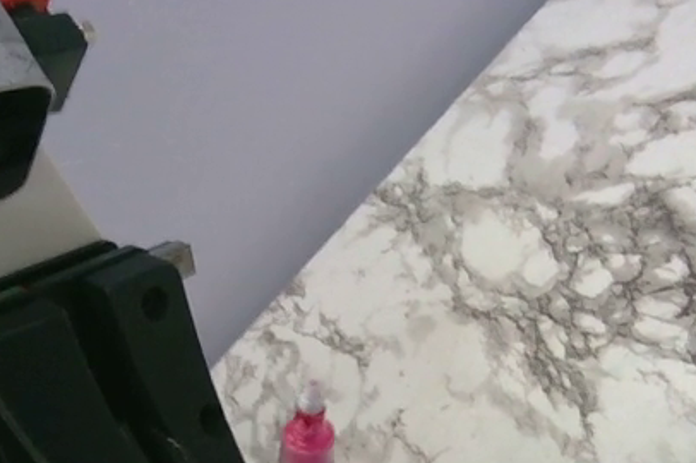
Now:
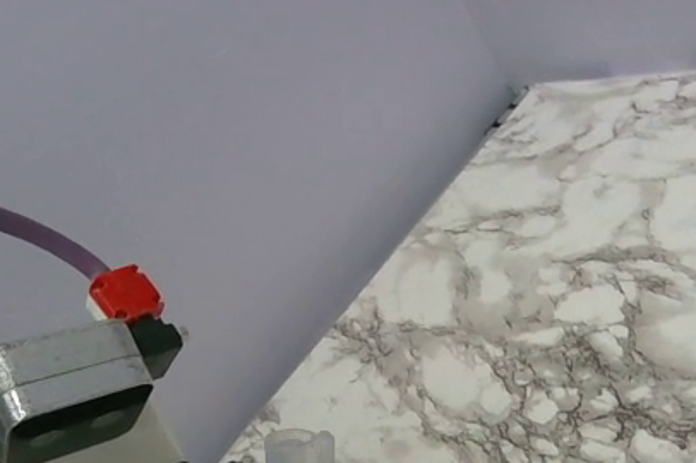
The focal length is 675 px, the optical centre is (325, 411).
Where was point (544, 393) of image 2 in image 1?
[599, 261]
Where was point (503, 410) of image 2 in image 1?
[547, 281]
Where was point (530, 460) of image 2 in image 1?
[570, 339]
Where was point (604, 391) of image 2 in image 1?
[673, 258]
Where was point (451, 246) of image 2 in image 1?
[516, 95]
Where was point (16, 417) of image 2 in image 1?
moved
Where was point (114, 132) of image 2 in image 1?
out of view
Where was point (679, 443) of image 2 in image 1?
out of view
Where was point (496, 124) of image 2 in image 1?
out of view
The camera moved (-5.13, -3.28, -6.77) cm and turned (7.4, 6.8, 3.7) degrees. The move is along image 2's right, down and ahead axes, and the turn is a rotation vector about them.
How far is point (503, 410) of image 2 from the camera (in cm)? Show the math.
Match in image 1: (547, 281)
Lens distortion: small
Corrected for the turn = (547, 281) rotated by (-7.4, -6.8, -3.7) degrees = (453, 361)
Shift in x = 453 - 503 = -50 px
Pixels from centre = 453 - 325 = 128 px
Depth = (focal length · move right - pixels from centre · move ahead) / shift = (675 · (-5.13) - 128 · (-6.77)) / (-50) = (-3462.75 - (-866.56)) / (-50) = -2596.19 / (-50) = 51.9 cm
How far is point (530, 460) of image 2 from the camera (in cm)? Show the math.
Match in image 1: (570, 339)
Lens distortion: small
Corrected for the turn = (570, 339) rotated by (-7.4, -6.8, -3.7) degrees = (479, 415)
Shift in x = 479 - 530 = -51 px
Pixels from centre = 479 - 325 = 154 px
Depth = (focal length · move right - pixels from centre · move ahead) / shift = (675 · (-5.13) - 154 · (-6.77)) / (-51) = (-3462.75 - (-1042.58)) / (-51) = -2420.17 / (-51) = 47.5 cm
